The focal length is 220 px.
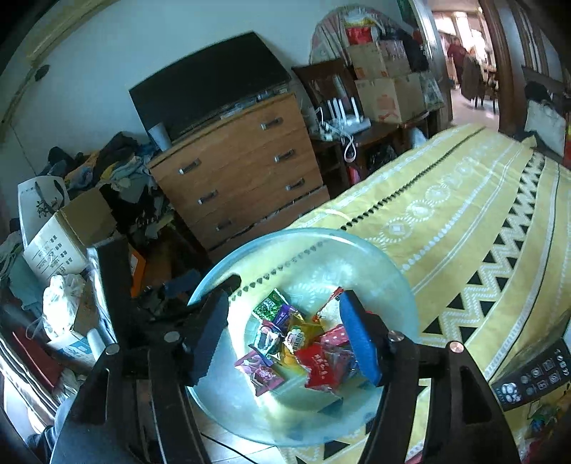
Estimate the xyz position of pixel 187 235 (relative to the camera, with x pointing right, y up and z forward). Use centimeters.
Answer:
(-51.5, 1.2, 108.1)

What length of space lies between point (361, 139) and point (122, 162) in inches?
51.85

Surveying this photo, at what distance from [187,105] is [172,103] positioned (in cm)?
8.9

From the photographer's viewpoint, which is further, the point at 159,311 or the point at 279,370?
the point at 279,370

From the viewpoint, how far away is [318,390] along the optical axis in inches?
10.98

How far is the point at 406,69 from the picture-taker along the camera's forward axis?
3.347ft

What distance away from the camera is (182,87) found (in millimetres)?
859

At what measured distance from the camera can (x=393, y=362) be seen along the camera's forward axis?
0.065 meters

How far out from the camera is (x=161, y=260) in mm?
861

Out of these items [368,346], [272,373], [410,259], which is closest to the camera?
[368,346]

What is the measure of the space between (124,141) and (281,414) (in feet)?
4.303

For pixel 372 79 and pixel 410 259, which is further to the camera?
pixel 372 79

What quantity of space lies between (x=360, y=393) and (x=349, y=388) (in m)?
0.020

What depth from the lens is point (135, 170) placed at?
87.7cm

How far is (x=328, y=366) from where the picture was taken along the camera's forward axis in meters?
0.283

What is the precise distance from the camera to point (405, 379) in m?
0.054

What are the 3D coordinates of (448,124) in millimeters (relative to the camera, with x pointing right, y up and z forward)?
(1768, 1236, 1638)

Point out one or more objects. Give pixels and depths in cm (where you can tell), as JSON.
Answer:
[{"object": "dark flat screen", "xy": [213, 78], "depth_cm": 88.9}, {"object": "clear glass bowl", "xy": [385, 285]}, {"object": "black remote control", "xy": [531, 374]}, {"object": "yellow patterned bedspread", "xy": [464, 213], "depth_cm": 40.8}]
